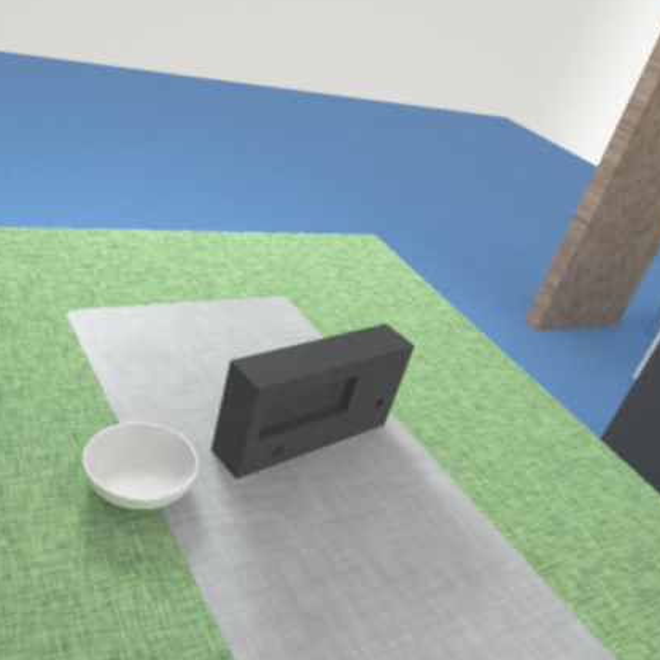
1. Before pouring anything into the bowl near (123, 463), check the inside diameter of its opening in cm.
8.5cm
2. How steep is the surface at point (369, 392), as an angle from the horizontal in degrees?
90°
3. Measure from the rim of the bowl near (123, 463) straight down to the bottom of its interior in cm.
2.2cm
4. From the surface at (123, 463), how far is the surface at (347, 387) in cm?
20.6cm
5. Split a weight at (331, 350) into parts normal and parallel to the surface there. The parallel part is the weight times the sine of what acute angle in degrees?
0°
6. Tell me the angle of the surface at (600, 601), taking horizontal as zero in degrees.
0°
